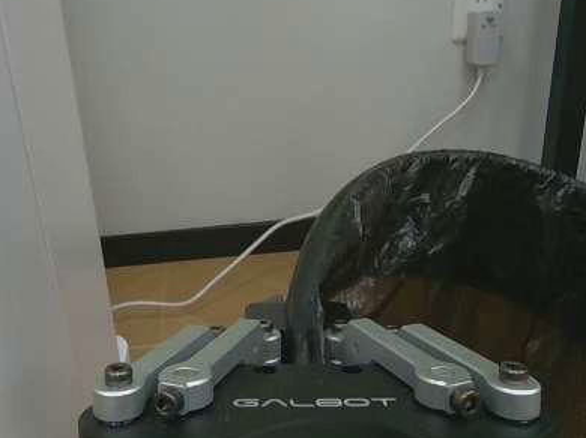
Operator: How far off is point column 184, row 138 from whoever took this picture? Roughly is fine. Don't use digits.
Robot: nine hundred thirty-two millimetres
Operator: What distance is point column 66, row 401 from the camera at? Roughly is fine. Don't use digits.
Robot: four hundred twenty millimetres
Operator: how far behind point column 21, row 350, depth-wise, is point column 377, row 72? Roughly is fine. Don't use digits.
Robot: five hundred ninety-three millimetres
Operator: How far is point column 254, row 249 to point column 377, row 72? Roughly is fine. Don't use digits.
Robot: three hundred sixty-one millimetres
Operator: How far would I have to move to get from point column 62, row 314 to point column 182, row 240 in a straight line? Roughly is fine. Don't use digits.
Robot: five hundred seventy-nine millimetres
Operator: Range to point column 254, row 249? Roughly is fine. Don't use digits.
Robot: one thousand twenty-three millimetres
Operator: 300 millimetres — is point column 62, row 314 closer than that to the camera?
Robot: nope
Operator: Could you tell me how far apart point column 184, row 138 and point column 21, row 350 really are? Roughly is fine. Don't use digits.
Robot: six hundred twenty-eight millimetres
